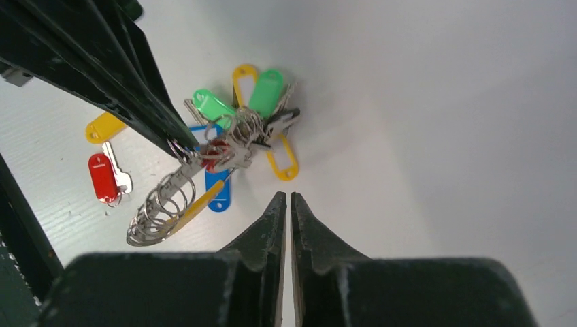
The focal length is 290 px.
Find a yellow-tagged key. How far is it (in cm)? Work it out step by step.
Position in the image: (107, 125)
Edges: (96, 118), (110, 138)
Apparent size = sqrt((110 - 96)^2 + (138 - 118)^2) = 24 px
Real size ≈ 2.2 cm
Depth = focal length * real size / apparent size = 290 * 2.2 / 24 = 26.6 cm
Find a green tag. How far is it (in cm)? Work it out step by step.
Position in the image: (267, 92)
Edges: (254, 88), (279, 98)
Apparent size = sqrt((279 - 254)^2 + (98 - 88)^2) = 27 px
Real size ≈ 2.2 cm
Depth = focal length * real size / apparent size = 290 * 2.2 / 27 = 23.6 cm
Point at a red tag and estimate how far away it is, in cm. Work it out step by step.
Position in the image: (99, 161)
Edges: (97, 154), (109, 202)
Apparent size = sqrt((109 - 97)^2 + (202 - 154)^2) = 49 px
Real size ≈ 4.8 cm
Depth = focal length * real size / apparent size = 290 * 4.8 / 49 = 28.4 cm
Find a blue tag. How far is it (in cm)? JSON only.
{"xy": [219, 206], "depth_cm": 28.2}
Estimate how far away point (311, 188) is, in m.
0.276
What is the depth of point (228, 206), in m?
0.281
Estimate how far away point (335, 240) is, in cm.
8.9
